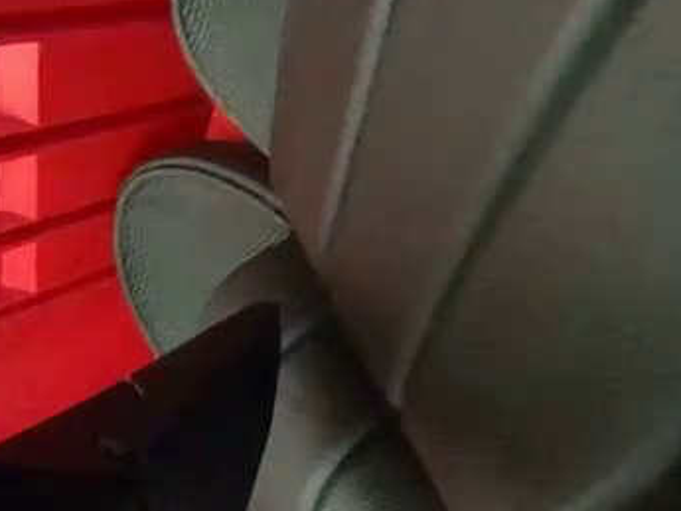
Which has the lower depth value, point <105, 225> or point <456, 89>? point <456, 89>
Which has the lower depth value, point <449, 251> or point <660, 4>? point <660, 4>
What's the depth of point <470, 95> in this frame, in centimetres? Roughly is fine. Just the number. 8
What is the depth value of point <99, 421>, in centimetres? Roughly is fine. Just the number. 7
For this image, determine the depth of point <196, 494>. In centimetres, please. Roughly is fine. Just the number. 7
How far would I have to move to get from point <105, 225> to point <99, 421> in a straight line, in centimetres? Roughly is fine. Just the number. 13
